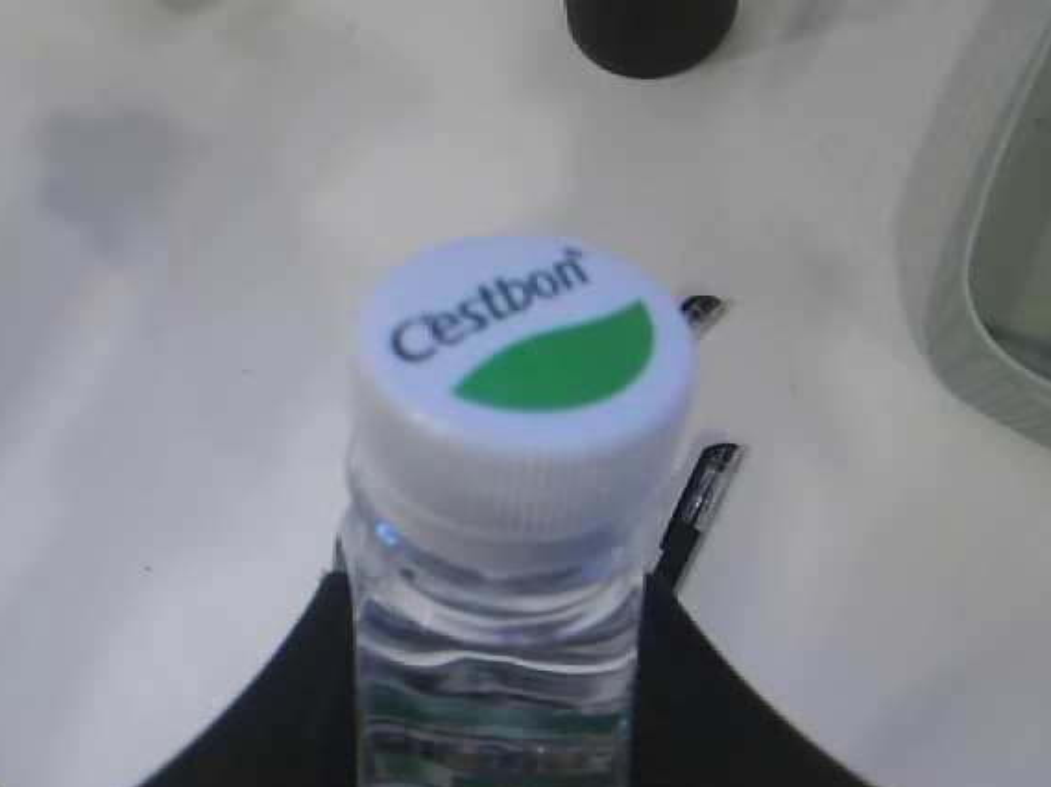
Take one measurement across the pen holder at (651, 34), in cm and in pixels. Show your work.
Actual span ≈ 6.9 cm
Edges: (573, 40), (724, 40)
Span in pixels = 724 - 573 = 151 px
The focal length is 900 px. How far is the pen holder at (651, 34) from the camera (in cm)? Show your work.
Distance from the camera = focal length × actual span / span in pixels = 900 × 6.9 / 151 = 41.1 cm
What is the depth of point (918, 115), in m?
0.397
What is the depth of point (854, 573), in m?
0.363
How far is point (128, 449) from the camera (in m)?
0.431
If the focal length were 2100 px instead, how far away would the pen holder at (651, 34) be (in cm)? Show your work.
Distance from the camera = focal length × actual span / span in pixels = 2100 × 6.9 / 151 = 96.0 cm
